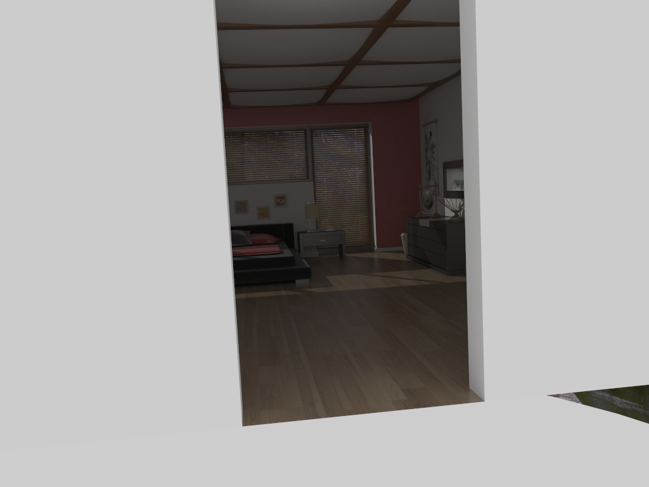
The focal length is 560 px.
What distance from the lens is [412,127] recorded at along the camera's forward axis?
9.12m

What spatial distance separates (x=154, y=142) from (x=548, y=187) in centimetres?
187

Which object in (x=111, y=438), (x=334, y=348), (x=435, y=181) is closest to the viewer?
(x=111, y=438)

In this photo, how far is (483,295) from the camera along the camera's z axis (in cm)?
275

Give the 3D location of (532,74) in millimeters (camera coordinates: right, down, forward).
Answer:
(993, -806, 2682)

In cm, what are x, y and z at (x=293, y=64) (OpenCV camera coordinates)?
(-31, -183, 575)

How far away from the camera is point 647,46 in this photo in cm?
274

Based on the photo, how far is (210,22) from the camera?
2.47 metres

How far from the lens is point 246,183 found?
29.6 feet

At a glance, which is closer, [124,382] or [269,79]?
[124,382]

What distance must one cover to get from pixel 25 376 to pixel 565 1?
303 centimetres

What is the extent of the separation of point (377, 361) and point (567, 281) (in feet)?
4.16

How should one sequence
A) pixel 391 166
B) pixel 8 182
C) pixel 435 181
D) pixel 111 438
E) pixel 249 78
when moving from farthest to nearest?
1. pixel 391 166
2. pixel 435 181
3. pixel 249 78
4. pixel 111 438
5. pixel 8 182

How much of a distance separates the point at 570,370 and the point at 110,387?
7.34 feet

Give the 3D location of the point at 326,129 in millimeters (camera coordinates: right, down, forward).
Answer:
(36, -1857, 9125)

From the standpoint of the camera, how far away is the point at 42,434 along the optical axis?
8.33 ft

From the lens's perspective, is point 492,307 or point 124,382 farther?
point 492,307

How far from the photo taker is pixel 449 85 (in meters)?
7.69

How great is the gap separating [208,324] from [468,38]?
184 centimetres

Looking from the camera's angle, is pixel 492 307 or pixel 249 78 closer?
pixel 492 307

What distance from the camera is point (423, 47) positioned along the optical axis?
5.13 m

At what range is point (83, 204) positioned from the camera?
8.11 ft

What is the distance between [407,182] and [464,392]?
6.53 m
